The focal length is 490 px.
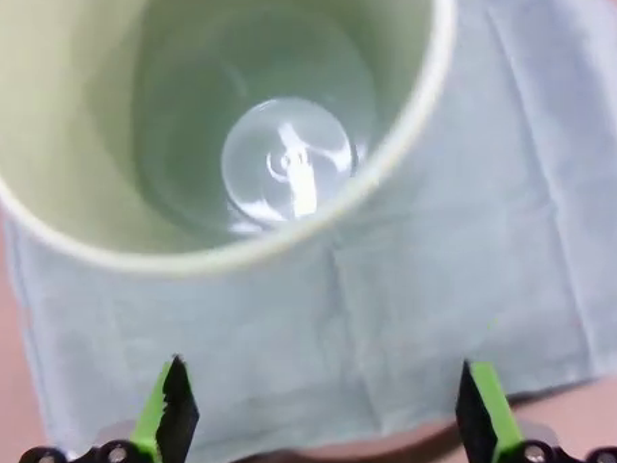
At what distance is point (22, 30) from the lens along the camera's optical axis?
0.276ft

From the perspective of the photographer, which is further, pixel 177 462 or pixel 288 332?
pixel 288 332

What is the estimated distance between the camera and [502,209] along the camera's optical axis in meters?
0.217

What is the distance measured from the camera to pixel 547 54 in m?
0.207

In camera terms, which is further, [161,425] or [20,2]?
[161,425]

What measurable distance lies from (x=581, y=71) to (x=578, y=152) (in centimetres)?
3.9

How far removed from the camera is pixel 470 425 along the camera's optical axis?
128 mm

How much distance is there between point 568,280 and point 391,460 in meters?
0.116

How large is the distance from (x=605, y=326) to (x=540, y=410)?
0.057 metres

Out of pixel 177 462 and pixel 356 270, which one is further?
pixel 356 270

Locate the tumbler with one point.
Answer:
(214,79)

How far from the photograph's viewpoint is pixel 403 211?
221 millimetres

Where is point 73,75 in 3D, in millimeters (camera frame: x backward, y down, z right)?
(-107, -38, -58)

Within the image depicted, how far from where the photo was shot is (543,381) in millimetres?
200

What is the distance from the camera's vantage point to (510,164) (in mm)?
216

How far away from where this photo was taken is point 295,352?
22.1 cm

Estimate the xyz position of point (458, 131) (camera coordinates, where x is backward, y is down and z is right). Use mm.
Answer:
(-220, -47, 70)

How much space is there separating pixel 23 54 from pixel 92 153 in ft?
0.117
